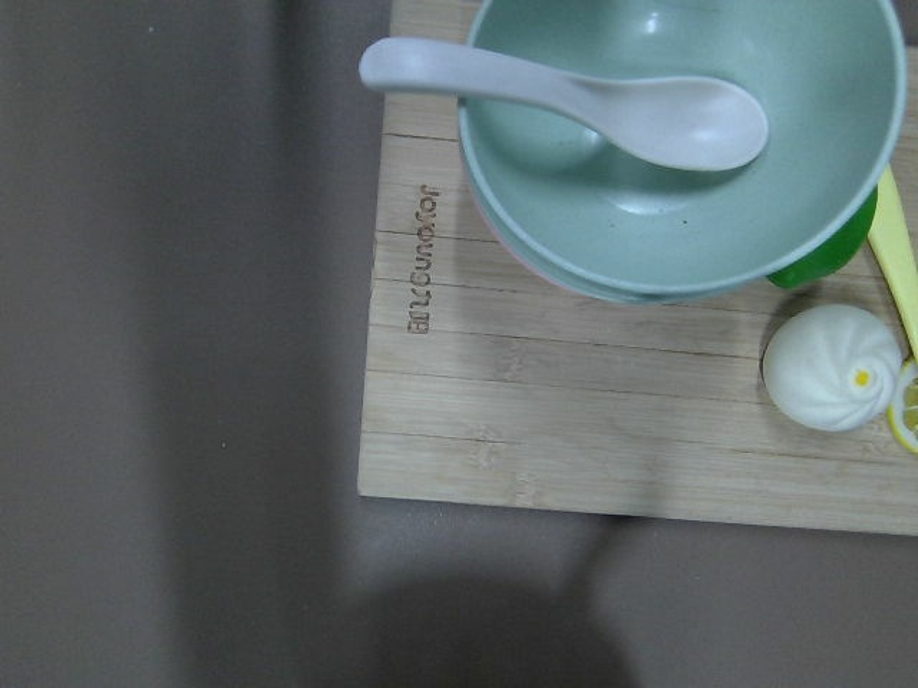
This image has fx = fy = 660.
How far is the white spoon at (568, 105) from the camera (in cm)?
24.2
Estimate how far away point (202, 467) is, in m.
0.34
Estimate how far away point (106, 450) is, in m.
0.34
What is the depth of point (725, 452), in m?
0.33
